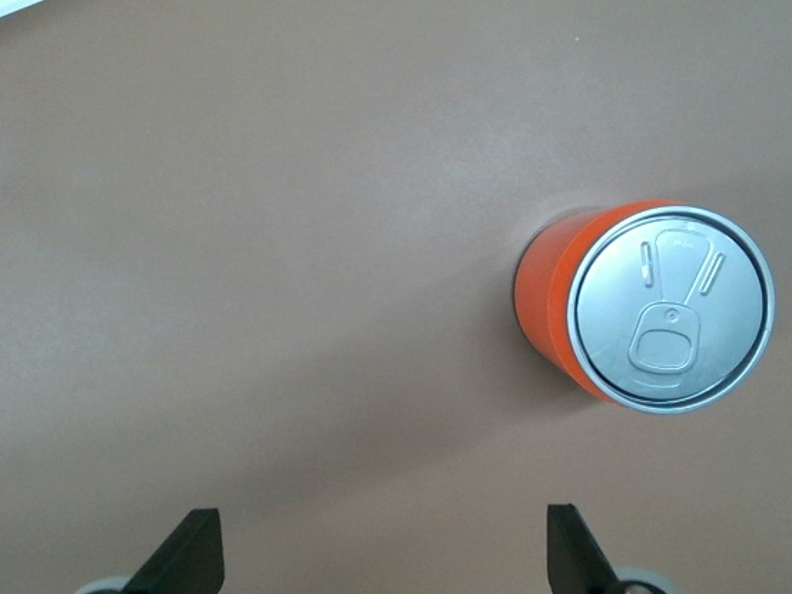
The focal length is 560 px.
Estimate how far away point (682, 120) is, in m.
0.606
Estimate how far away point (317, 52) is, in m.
0.599
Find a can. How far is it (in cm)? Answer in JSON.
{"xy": [645, 297], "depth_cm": 43.3}
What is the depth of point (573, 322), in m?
0.438
